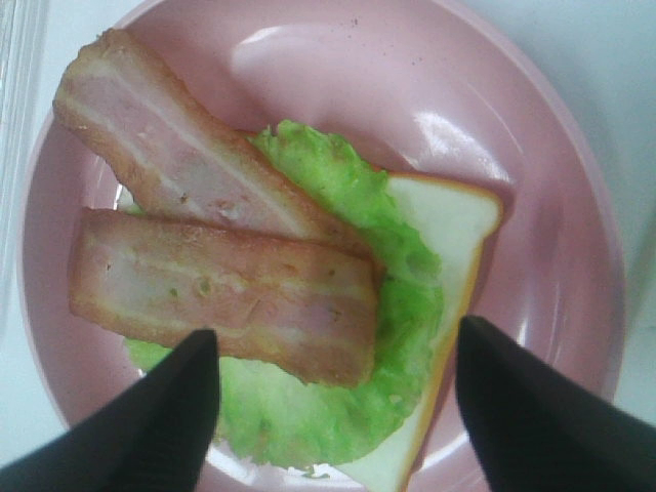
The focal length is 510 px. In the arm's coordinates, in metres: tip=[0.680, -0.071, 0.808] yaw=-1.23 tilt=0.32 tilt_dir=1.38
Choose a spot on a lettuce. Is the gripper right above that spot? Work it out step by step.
Lettuce: at (279, 420)
Where the gripper would land: (359, 305)
Error right in the picture ≈ -0.028 m
Error up in the picture ≈ -0.045 m
Picture right, in the arm's axes = (cos(yaw), sin(yaw)) = (cos(-1.23), sin(-1.23)) = (0.334, -0.942)
Picture up, in the arm's axes = (-sin(yaw), cos(yaw)) = (0.942, 0.334)
Move = error right · picture right + error up · picture up = -0.028 · (0.334, -0.942) + (-0.045) · (0.942, 0.334) = (-0.052, 0.011) m
Goal = tip + move = (0.680, -0.071) + (-0.052, 0.011) = (0.628, -0.060) m
Distance to move = √((-0.052)² + 0.011²) = 0.053 m
Lined up (within 0.02 m)? 0.053 ≥ 0.02, so no
